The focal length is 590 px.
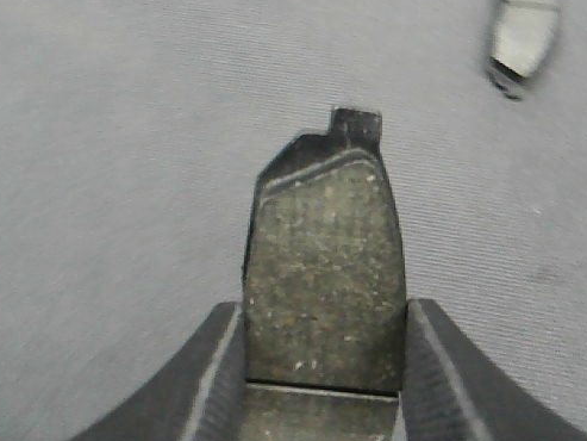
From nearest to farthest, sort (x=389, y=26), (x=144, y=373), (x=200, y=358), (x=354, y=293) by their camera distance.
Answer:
(x=200, y=358), (x=354, y=293), (x=144, y=373), (x=389, y=26)

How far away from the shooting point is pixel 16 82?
405mm

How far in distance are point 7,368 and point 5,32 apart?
233mm

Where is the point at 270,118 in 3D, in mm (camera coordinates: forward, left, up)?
(372, 14, 64)

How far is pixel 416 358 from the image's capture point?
0.359 feet

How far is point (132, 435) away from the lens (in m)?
0.073

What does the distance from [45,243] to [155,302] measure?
3.12 inches

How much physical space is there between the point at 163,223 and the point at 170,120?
70 mm

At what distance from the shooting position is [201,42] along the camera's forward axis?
0.399 metres

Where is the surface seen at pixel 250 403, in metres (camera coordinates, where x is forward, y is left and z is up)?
(0.124, 0.009, -0.038)

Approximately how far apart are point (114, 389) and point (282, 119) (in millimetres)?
182

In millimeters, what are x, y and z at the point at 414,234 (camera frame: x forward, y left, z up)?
(334, -69, -8)

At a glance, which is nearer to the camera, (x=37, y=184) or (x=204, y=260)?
(x=204, y=260)

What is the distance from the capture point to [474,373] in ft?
0.295

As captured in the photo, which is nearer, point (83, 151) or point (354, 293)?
point (354, 293)

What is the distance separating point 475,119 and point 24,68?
11.83 inches

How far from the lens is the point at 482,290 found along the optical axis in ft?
1.047

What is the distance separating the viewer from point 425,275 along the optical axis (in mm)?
326

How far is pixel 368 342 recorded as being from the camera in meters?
0.121

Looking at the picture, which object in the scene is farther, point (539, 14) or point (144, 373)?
point (539, 14)

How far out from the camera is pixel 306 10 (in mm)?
398

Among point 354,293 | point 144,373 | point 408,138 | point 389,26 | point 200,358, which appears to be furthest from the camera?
point 389,26

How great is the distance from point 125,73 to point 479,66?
0.231m
